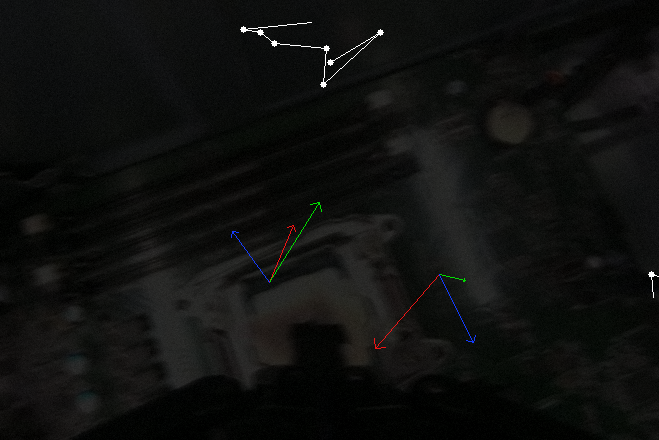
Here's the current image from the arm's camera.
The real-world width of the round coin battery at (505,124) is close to 2.3 cm.
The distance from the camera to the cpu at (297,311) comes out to 18.6 cm.
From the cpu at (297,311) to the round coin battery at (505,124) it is 12.2 cm.
